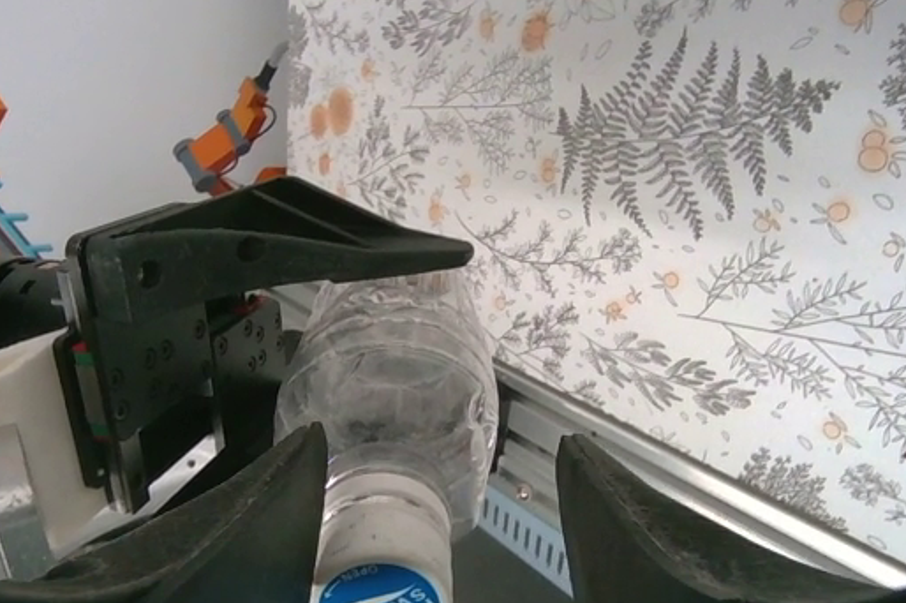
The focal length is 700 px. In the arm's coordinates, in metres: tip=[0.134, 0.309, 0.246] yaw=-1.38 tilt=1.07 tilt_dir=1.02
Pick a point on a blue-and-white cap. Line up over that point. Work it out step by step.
Blue-and-white cap: at (383, 602)
Spot straight below the gripper: (896, 325)
Offset right in the image ~ 0.010 m (measured parallel to the ground, though from here the point appears left of the landing spot)
Offset up in the image ~ -0.025 m
Image right, in the arm's axes = (cos(yaw), sin(yaw)) = (cos(-1.38), sin(-1.38)) = (0.190, -0.982)
Image up, in the arm's axes = (-sin(yaw), cos(yaw)) = (0.982, 0.190)
Move = offset right * image right + offset up * image up = 0.010 * (0.190, -0.982) + (-0.025) * (0.982, 0.190) = (-0.023, -0.015) m
New position = tip + move = (0.134, 0.309) + (-0.023, -0.015) = (0.111, 0.294) m
Length of the move = sqrt((-0.023)**2 + (-0.015)**2) = 0.027 m
Lined up already (within 0.02 m)? 0.027 >= 0.02, so no
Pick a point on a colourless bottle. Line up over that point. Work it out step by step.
Colourless bottle: at (390, 385)
Spot straight below the gripper: (896, 325)
Offset right in the image ~ -0.033 m
Offset up in the image ~ 0.004 m
Image right, in the arm's axes = (cos(yaw), sin(yaw)) = (cos(-1.38), sin(-1.38)) = (0.190, -0.982)
Image up, in the arm's axes = (-sin(yaw), cos(yaw)) = (0.982, 0.190)
Move = offset right * image right + offset up * image up = -0.033 * (0.190, -0.982) + 0.004 * (0.982, 0.190) = (-0.002, 0.033) m
New position = tip + move = (0.134, 0.309) + (-0.002, 0.033) = (0.132, 0.342) m
Length of the move = sqrt((-0.002)**2 + 0.033**2) = 0.033 m
Lined up already (within 0.02 m)? 0.033 >= 0.02, so no
